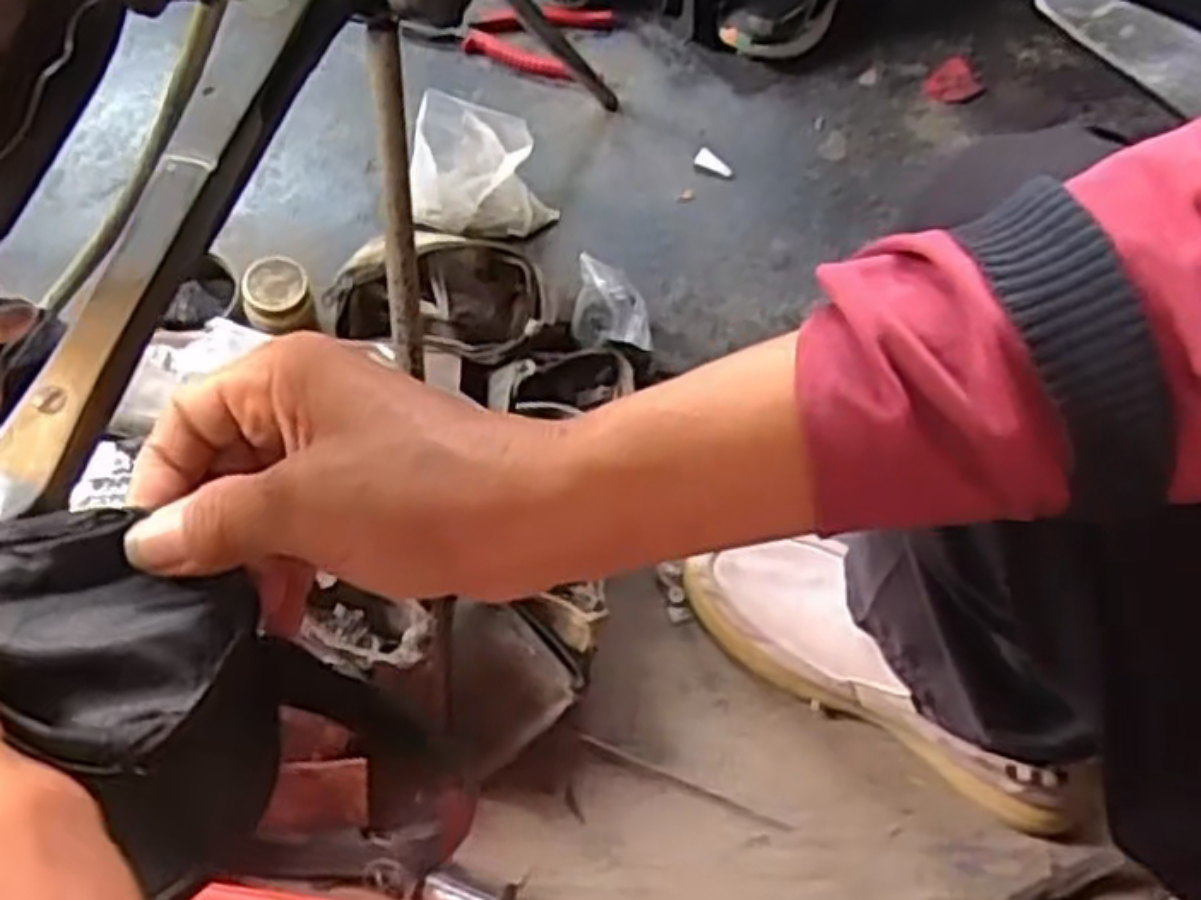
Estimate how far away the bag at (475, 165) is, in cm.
88.6
